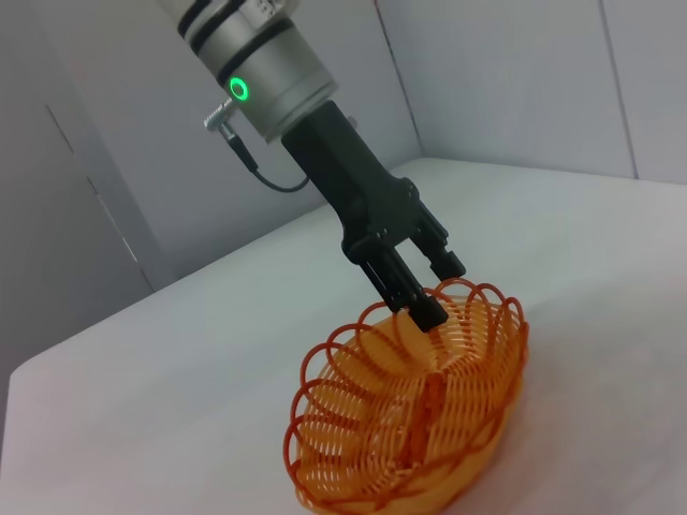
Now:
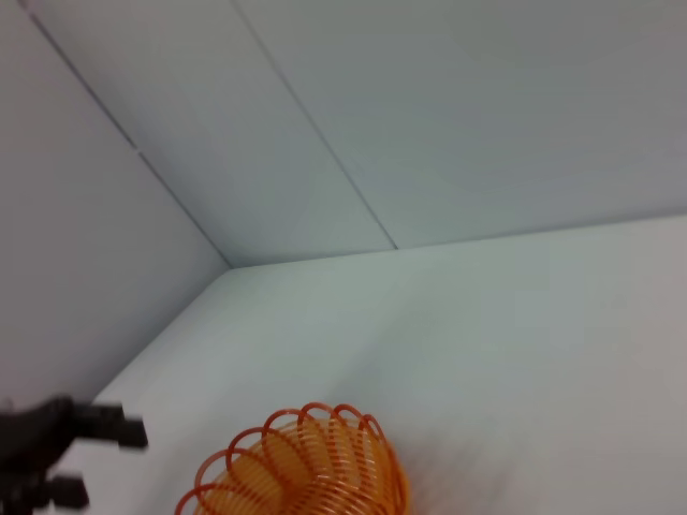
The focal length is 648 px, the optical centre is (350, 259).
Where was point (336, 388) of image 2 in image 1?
[537, 294]
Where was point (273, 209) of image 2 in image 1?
[503, 102]
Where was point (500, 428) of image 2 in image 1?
out of view
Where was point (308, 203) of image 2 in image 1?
[549, 103]
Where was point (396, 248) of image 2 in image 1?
[636, 178]
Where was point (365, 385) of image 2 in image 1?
[575, 301]
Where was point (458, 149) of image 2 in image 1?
out of view
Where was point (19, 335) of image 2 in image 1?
[222, 153]
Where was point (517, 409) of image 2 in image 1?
out of view
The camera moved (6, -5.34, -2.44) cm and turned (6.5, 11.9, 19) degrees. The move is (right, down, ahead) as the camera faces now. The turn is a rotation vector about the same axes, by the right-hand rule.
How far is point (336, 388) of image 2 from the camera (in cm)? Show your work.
Same point in image 1: (537, 294)
Lens distortion: small
Corrected for the turn = (537, 294) rotated by (-6.5, -11.9, -19) degrees = (414, 325)
Parallax in x = 414 - 336 = 78 px
Pixels from centre = 414 - 350 = 64 px
Depth = (focal length × move right - pixels from centre × move ahead) / parallax = (648 × 6 - 64 × (-2.44)) / 78 = (3888 - (-156.16)) / 78 = 4044.16 / 78 = 51.8 cm
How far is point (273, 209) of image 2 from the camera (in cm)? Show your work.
Same point in image 1: (503, 102)
Lens distortion: small
Corrected for the turn = (503, 102) rotated by (-6.5, -11.9, -19) degrees = (321, 162)
Parallax in x = 321 - 273 = 48 px
Pixels from centre = 321 - 350 = -29 px
Depth = (focal length × move right - pixels from centre × move ahead) / parallax = (648 × 6 - (-29) × (-2.44)) / 48 = (3888 - 70.76) / 48 = 3817.24 / 48 = 79.5 cm
